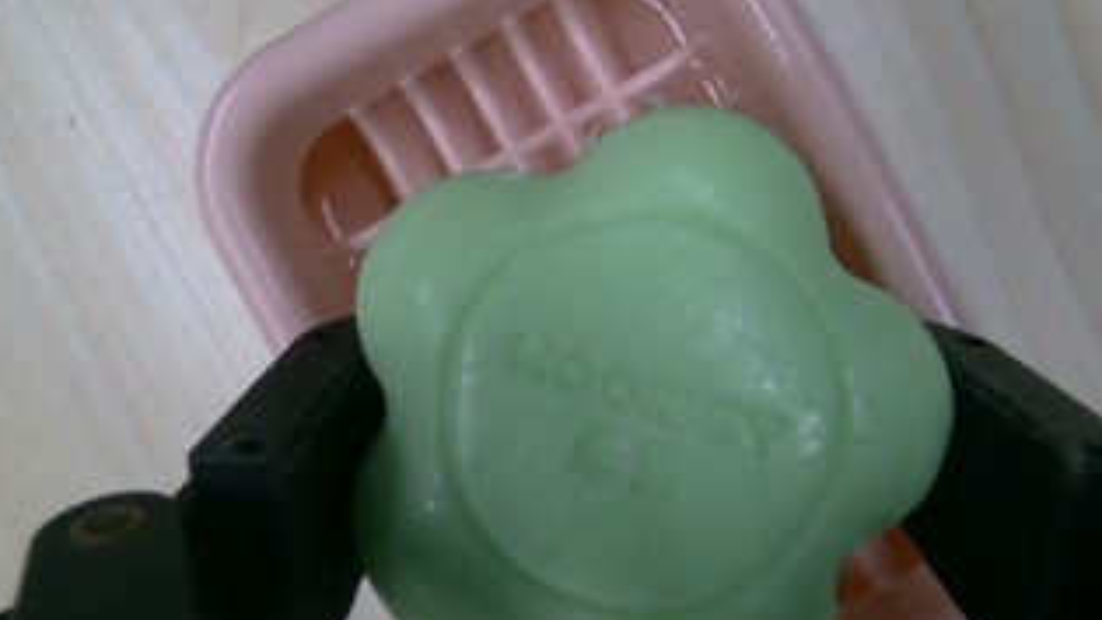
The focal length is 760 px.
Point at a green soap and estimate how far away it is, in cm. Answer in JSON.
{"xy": [669, 397], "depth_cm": 7.0}
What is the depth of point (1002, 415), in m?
0.075
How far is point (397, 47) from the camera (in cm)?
10.3
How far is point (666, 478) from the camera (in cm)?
7.0
